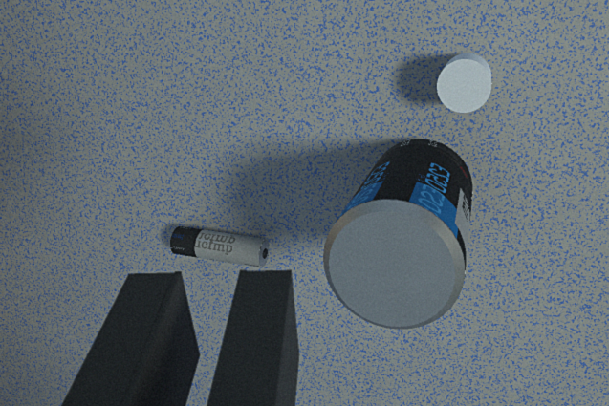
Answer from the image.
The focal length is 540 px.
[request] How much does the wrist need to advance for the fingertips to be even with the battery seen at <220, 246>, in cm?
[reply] 24.2 centimeters ahead.
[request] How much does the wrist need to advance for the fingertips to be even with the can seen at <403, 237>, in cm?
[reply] 12.3 centimeters ahead.
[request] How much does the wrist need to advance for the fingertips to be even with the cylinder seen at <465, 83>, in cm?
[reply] 21.3 centimeters ahead.
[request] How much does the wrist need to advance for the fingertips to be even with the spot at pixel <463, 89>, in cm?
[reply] 21.2 centimeters ahead.
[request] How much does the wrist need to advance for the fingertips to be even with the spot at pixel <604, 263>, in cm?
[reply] 19.9 centimeters ahead.
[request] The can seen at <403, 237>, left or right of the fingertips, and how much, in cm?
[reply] Looks like 4.9 centimeters to the right.
